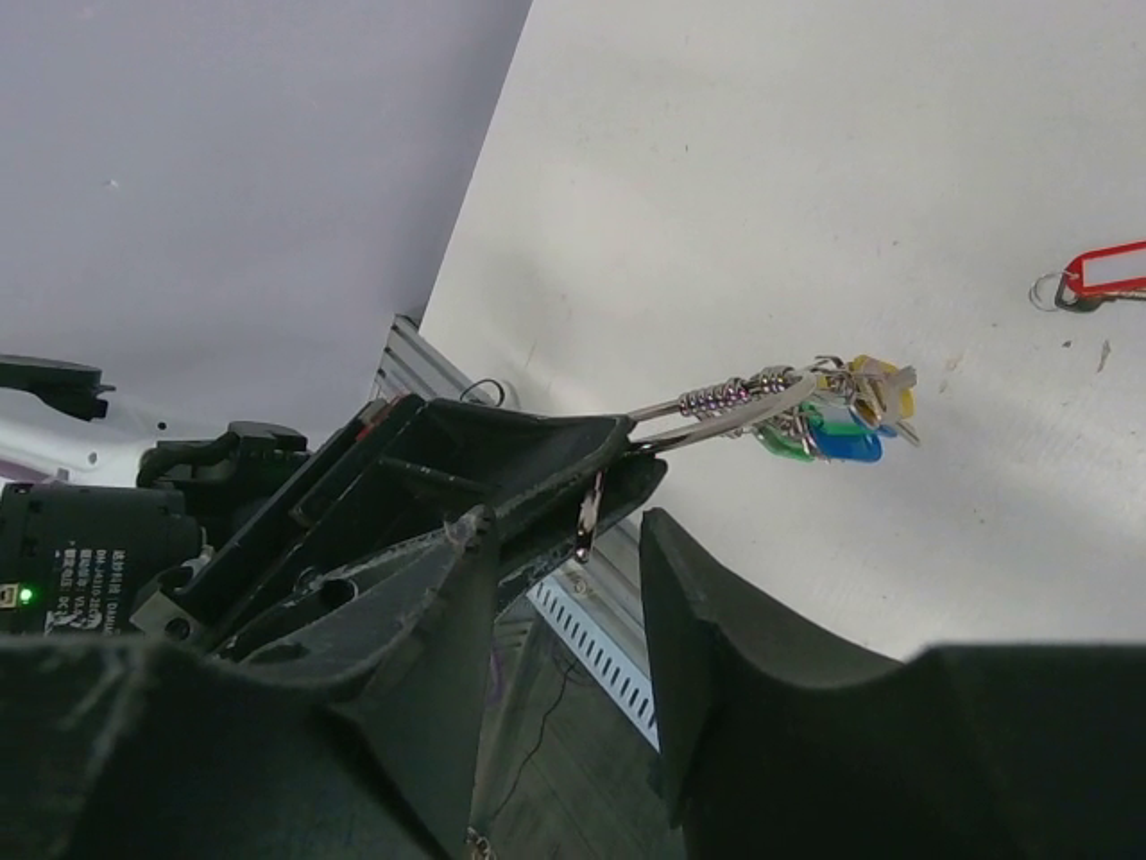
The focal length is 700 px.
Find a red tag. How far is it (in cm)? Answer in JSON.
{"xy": [1112, 269], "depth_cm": 33.0}
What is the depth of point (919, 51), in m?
0.409
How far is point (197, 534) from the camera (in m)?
0.242
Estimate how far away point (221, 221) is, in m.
0.691
